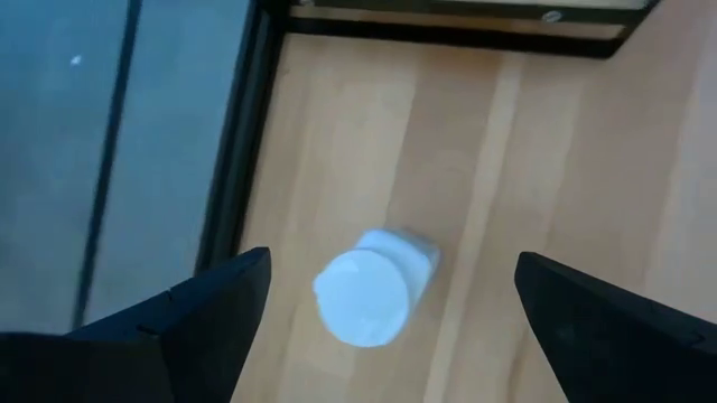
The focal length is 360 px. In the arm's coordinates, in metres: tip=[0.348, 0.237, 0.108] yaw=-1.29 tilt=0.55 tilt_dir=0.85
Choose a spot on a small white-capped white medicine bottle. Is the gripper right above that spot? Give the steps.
Small white-capped white medicine bottle: pixel (370, 293)
Where the gripper would land: (421, 260)
Error right in the image ≈ -0.017 m
Error up in the image ≈ -0.012 m
Image right, in the arm's axes = (cos(yaw), sin(yaw)) = (cos(-1.29), sin(-1.29)) = (0.277, -0.961)
Image up, in the arm's axes = (-sin(yaw), cos(yaw)) = (0.961, 0.277)
Move = error right * image right + error up * image up = -0.017 * (0.277, -0.961) + (-0.012) * (0.961, 0.277) = (-0.016, 0.013) m
Goal = tip + move = (0.348, 0.237) + (-0.016, 0.013) = (0.332, 0.250) m
Distance to move = sqrt((-0.016)^2 + 0.013^2) = 0.021 m
Lined up (within 0.02 m)? 0.021 >= 0.02, so no
